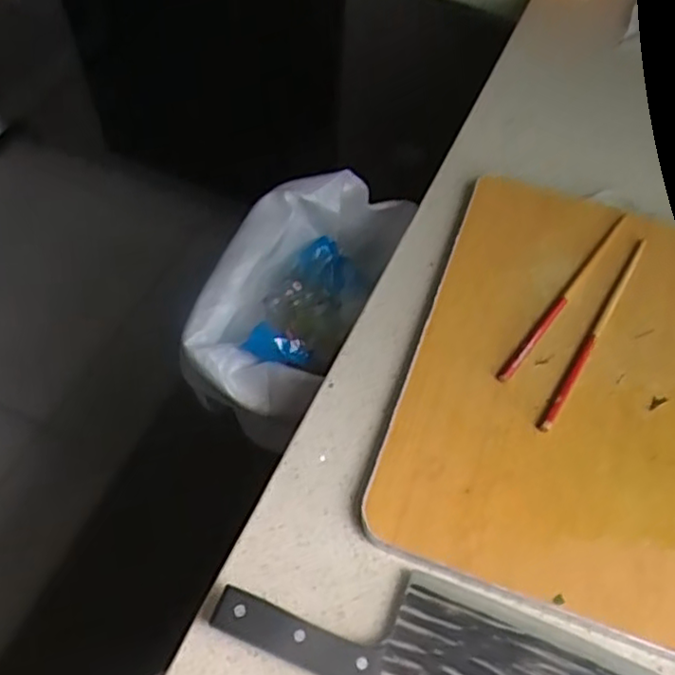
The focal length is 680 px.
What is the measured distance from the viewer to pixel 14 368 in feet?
4.940

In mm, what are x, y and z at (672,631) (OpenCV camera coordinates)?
(226, 198, 460)

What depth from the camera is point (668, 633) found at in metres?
0.459

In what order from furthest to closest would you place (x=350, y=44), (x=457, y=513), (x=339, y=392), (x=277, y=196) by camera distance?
(x=350, y=44), (x=277, y=196), (x=339, y=392), (x=457, y=513)

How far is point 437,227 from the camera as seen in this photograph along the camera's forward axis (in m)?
0.653

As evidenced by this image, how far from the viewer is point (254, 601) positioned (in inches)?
17.68

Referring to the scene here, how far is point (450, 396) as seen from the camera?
0.545 metres

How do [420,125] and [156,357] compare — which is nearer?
[420,125]

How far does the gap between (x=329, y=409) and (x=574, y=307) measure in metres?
0.236

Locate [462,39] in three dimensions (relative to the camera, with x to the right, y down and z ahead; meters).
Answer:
(0.218, -0.520, 1.189)

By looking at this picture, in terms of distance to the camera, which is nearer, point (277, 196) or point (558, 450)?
point (558, 450)

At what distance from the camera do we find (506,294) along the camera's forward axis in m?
0.605

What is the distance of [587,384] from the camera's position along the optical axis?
555 millimetres

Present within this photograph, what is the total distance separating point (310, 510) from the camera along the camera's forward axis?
504 millimetres

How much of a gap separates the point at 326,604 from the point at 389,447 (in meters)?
0.119

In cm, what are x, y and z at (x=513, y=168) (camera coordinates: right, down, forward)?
(19.2, -18.5, 74.4)

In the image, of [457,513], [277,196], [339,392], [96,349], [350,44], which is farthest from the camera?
[96,349]

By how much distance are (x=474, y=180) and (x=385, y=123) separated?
2.119ft

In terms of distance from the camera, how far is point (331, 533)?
1.627 ft

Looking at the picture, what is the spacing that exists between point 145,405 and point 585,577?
4.001 feet

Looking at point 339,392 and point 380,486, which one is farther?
point 339,392

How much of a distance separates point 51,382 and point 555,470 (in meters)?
1.267
